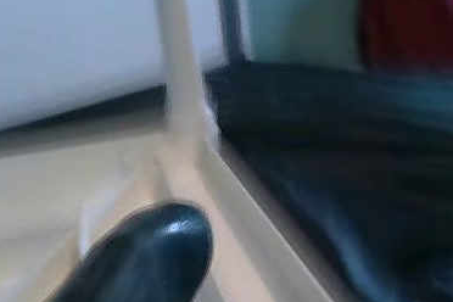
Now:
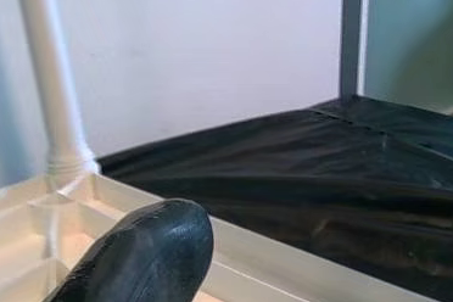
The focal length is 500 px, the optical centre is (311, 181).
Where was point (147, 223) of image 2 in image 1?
on the gripper
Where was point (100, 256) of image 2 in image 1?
on the gripper
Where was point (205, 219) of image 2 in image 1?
on the gripper
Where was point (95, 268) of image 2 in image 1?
on the gripper
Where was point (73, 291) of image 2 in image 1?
on the gripper
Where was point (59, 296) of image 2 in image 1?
on the gripper
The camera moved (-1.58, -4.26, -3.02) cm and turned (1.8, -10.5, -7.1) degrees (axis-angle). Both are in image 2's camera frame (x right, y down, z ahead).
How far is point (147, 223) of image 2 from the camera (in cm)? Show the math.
Same point in image 1: it moves with the camera, so can't triangulate
Estimated depth ≈ 8.1 cm
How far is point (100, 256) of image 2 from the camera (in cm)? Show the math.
Same point in image 1: it moves with the camera, so can't triangulate
Estimated depth ≈ 7.1 cm
